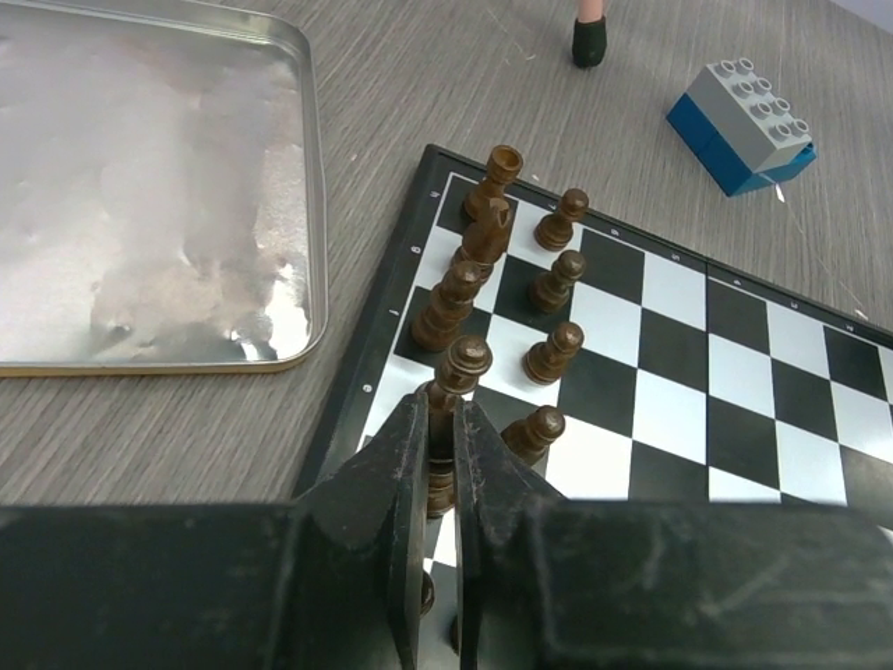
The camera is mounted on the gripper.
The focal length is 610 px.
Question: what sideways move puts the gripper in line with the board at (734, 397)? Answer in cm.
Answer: 12.2 cm right.

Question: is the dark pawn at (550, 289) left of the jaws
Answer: Nope.

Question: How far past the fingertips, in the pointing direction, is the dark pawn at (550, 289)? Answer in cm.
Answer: It's 8.3 cm.

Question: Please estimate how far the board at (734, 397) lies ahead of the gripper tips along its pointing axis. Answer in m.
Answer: 0.059 m forward.

